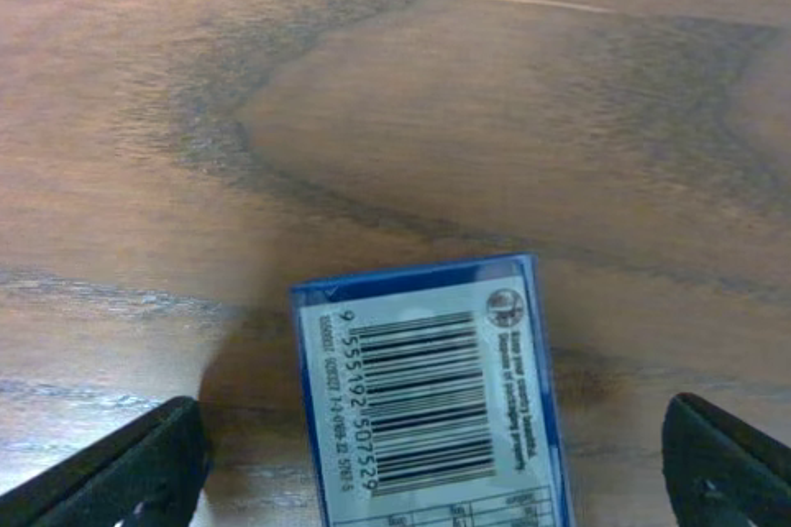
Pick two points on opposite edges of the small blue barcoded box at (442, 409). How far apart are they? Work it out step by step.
Real span ≈ 3.8 cm
Endpoints: (309, 427), (554, 394)
Apparent span = √((554 - 309)² + (427 - 394)²) = 247 px
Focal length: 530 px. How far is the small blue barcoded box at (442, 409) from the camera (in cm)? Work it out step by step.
Distance = focal length · real span / apparent span = 530 · 3.8 / 247 = 8.2 cm
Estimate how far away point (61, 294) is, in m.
0.098
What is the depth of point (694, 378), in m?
0.107
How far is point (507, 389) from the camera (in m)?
0.082
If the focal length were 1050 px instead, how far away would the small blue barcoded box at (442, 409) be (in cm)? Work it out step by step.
Distance = focal length · real span / apparent span = 1050 · 3.8 / 247 = 16.2 cm
